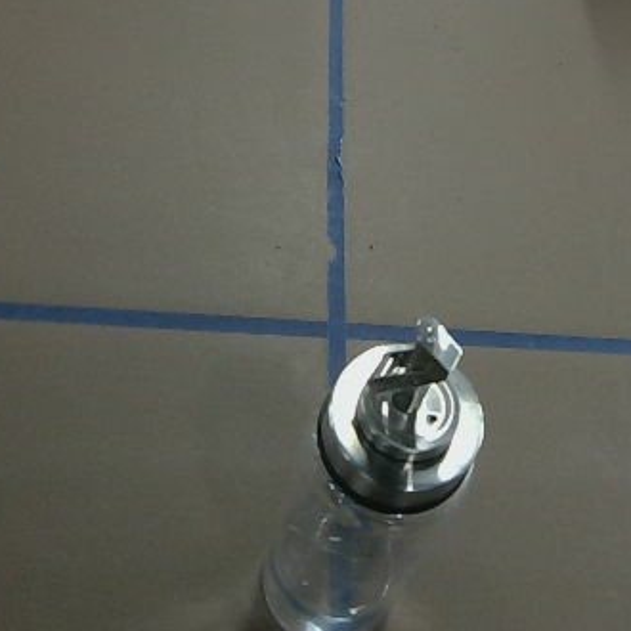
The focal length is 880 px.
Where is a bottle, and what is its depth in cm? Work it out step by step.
Pixel: (402, 421)
Endpoints: (312, 449), (436, 517)
Apparent span = sqrt((436 - 312)^2 + (517 - 449)^2) = 141 px
Real span: about 4.5 cm
Distance = focal length * real span / apparent span = 880 * 4.5 / 141 = 28.1 cm
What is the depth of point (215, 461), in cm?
42.4
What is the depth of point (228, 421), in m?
0.44
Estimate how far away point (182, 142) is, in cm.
53.7
